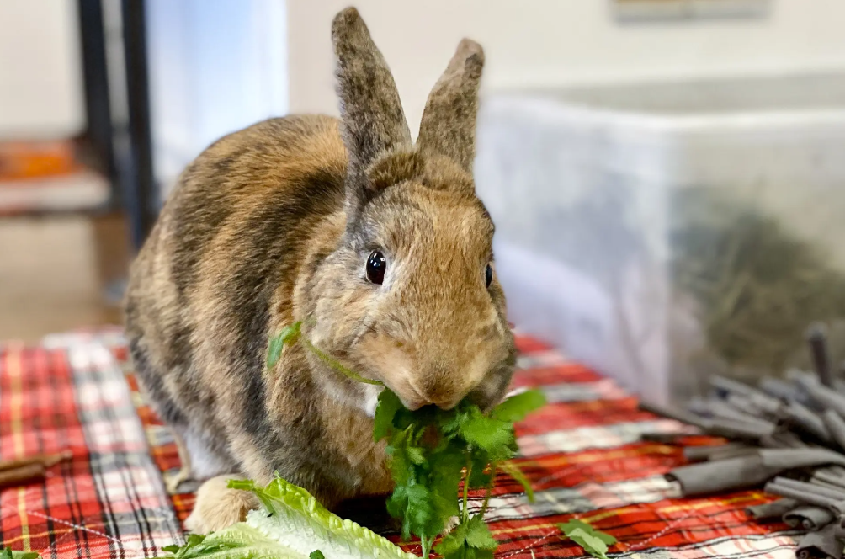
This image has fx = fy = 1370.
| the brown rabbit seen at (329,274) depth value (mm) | 710 |
